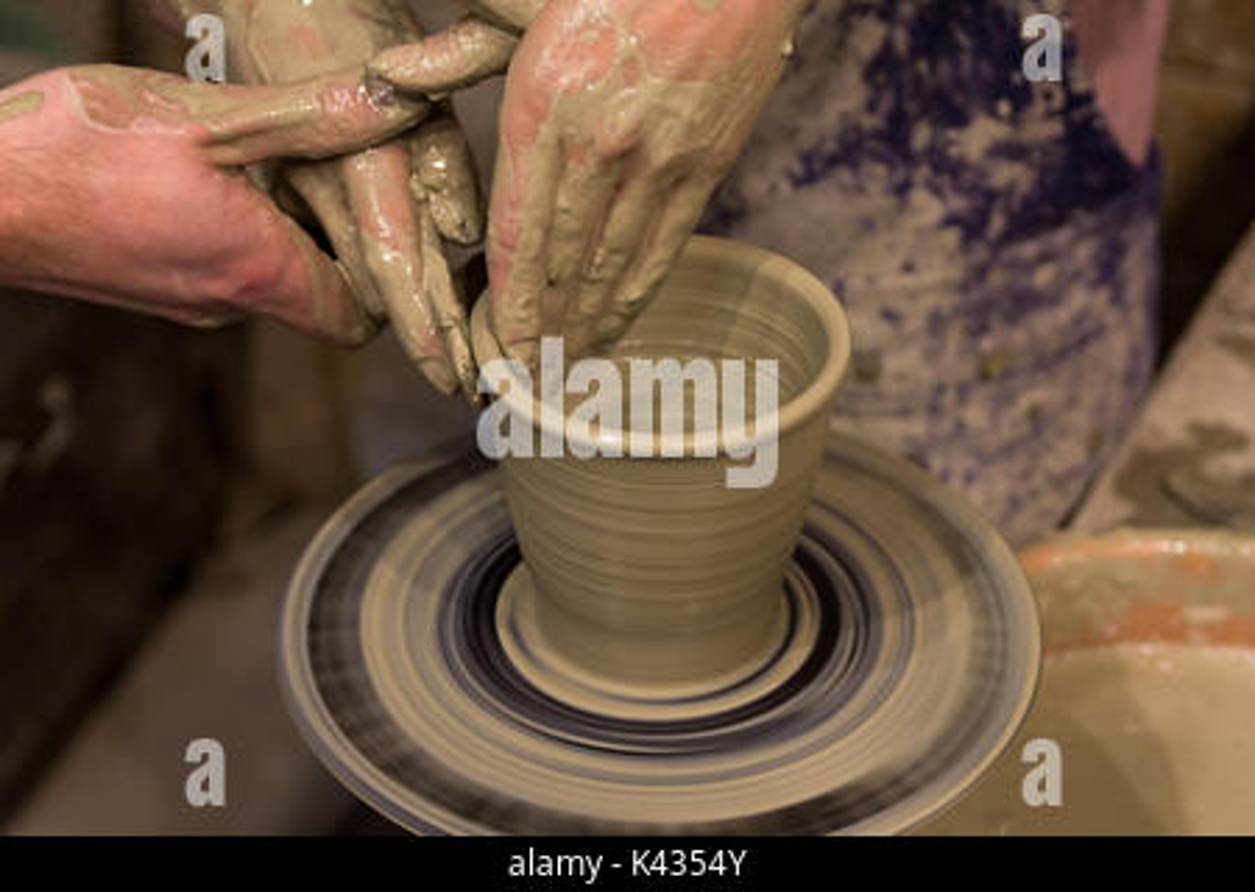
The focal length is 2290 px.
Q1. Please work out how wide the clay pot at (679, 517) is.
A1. approximately 13.5 cm

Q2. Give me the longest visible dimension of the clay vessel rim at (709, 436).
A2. approximately 13.1 cm

